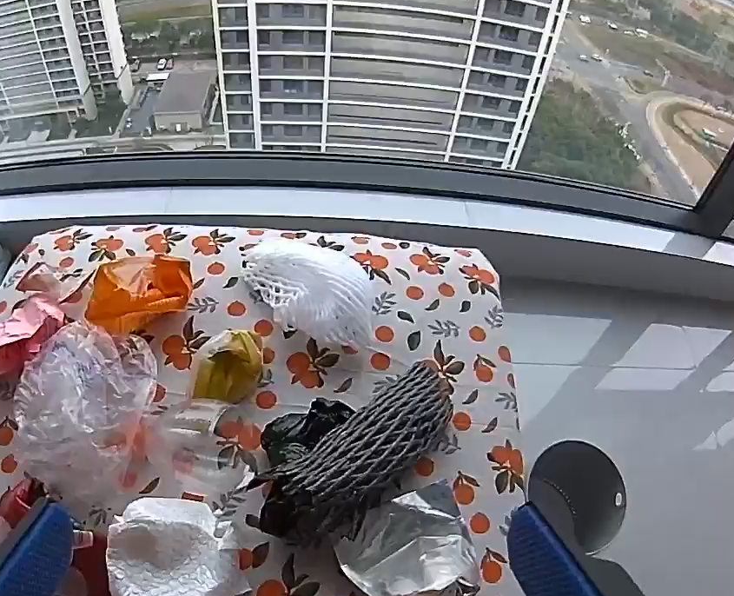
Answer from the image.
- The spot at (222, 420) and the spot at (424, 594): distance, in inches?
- That's roughly 10.1 in.
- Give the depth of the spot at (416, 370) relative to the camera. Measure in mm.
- 532 mm or so.
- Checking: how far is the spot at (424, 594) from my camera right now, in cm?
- Close to 38.6 cm.
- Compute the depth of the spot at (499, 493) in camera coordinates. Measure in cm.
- Estimated at 49.7 cm.
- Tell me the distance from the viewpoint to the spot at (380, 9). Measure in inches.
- 46.6 in, roughly.
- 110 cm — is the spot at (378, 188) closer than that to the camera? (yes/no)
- no
